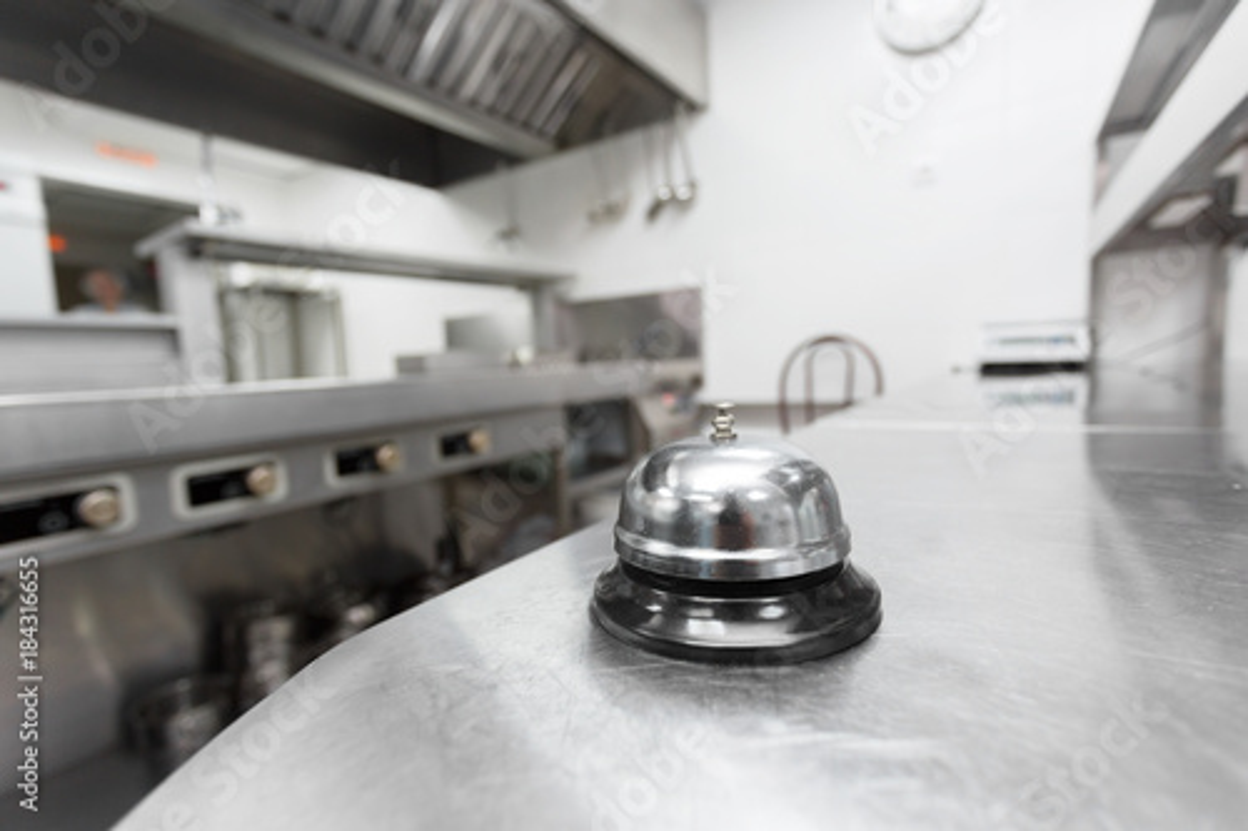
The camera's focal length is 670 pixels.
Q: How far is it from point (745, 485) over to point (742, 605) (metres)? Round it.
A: 0.03 metres
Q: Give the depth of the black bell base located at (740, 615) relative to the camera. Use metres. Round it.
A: 0.19 metres
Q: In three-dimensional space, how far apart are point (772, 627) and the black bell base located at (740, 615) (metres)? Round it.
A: 0.01 metres
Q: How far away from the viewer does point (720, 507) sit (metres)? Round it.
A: 0.19 metres
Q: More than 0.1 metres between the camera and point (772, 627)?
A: Yes
